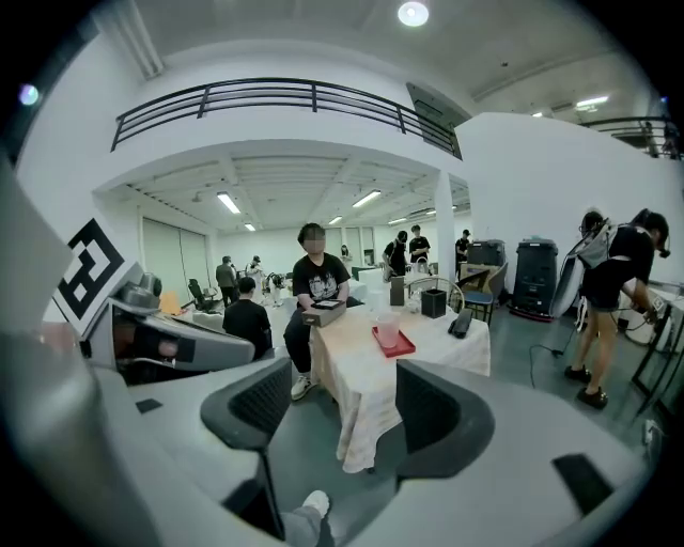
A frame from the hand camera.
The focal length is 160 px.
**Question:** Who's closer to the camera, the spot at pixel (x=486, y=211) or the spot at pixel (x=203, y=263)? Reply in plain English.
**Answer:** That would be the spot at pixel (x=486, y=211).

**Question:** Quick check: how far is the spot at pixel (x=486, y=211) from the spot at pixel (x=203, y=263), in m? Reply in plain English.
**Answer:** About 7.73 meters apart.

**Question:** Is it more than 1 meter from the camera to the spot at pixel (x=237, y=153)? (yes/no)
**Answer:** yes

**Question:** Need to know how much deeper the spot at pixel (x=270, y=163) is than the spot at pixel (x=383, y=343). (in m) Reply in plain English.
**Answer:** That's about 1.62 meters.

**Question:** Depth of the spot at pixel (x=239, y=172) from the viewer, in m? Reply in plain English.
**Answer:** Estimated at 2.14 meters.

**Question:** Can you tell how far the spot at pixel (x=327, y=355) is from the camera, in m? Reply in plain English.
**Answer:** Around 0.55 meters.

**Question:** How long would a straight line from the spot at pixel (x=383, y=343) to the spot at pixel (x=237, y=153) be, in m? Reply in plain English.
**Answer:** About 2.77 meters.

